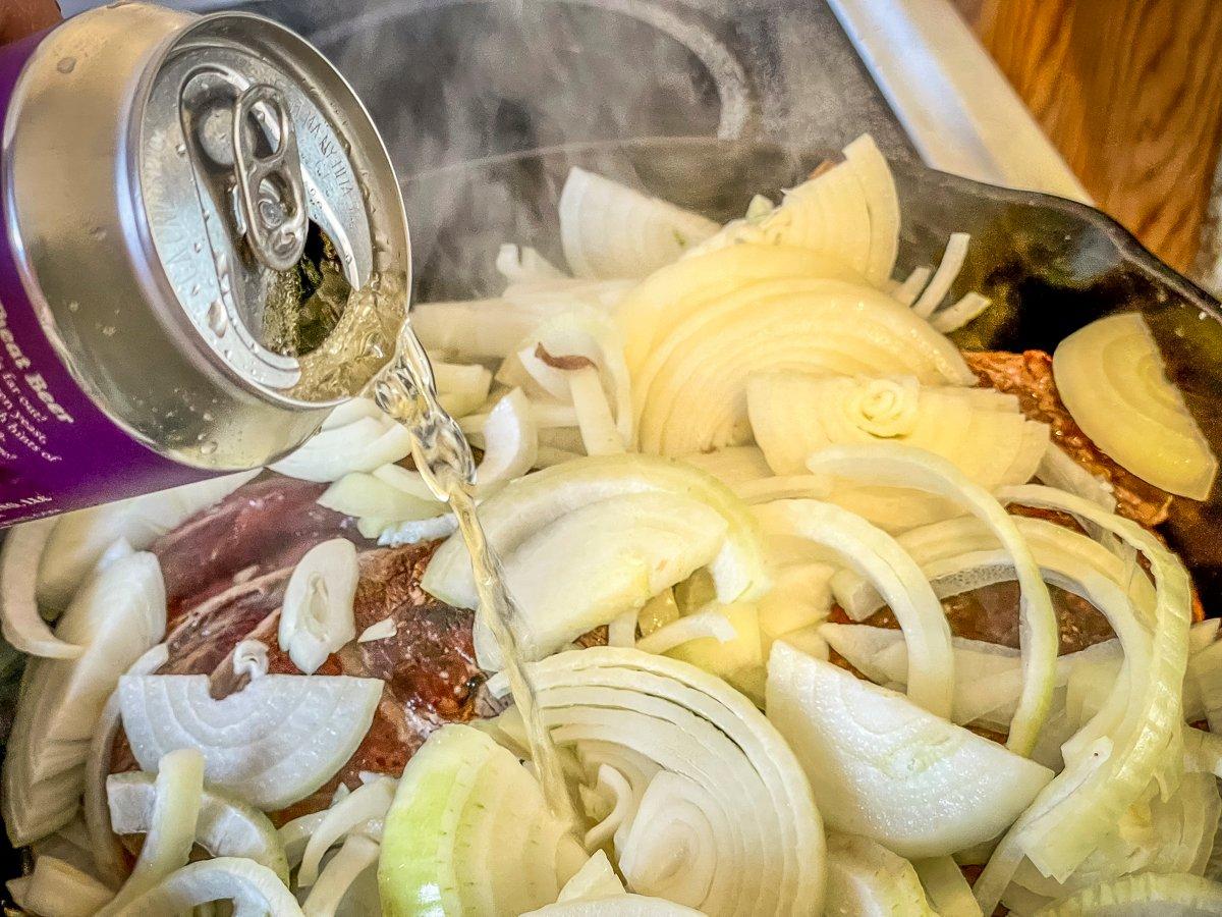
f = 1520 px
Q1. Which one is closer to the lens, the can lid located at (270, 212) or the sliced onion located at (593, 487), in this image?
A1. The can lid is closer.

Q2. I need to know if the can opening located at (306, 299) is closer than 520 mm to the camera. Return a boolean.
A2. True

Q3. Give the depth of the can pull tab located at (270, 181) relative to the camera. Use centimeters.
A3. I'd estimate 20.6 cm.

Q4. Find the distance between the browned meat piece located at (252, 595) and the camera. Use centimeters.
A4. It's 28.5 cm away.

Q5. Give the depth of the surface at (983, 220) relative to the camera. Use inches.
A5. It's about 12.7 in away.

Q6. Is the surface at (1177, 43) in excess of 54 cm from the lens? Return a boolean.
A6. False

